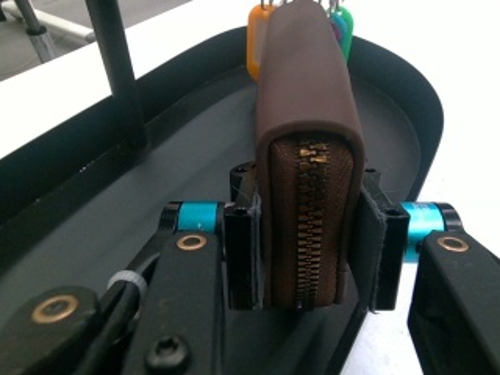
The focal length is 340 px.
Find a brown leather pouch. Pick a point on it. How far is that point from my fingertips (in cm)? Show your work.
Where the fingertips would meet: at (300, 210), depth ≈ 11.4 cm
Brown leather pouch: at (310, 144), depth ≈ 7.7 cm
Forward = object depth - fingertip depth = 7.7 - 11.4 = -3.7 cm
Right of the fingertips ≈ -0.1 cm
Down from the fingertips ≈ -1.7 cm
Total distance = sqrt(forward^2 + right^2 + down^2) = sqrt((-3.7)^2 + (-0.1)^2 + (-1.7)^2) = 4.1 cm
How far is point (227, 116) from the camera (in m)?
0.21
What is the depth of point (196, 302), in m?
0.06
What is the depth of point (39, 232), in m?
0.15
